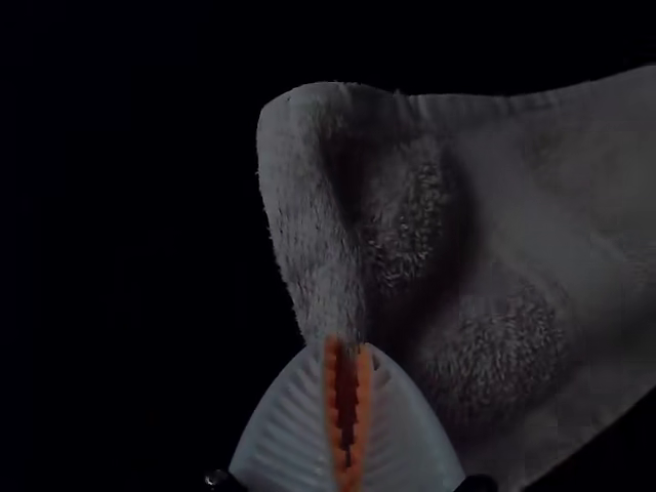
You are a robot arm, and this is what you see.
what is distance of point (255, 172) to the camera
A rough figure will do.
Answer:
It's about 22 cm away.
